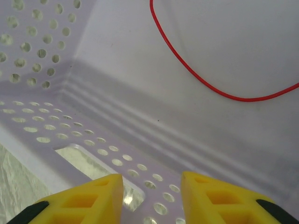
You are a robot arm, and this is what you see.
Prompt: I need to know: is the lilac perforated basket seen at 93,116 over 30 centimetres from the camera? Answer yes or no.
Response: no

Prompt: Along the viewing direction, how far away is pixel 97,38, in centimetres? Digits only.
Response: 19.2

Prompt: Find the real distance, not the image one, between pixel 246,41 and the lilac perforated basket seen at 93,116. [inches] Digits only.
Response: 6.1

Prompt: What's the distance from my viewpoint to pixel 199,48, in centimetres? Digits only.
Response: 15.3

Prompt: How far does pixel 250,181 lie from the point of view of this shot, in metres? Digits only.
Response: 0.137

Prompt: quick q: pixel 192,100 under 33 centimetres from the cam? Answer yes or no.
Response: yes

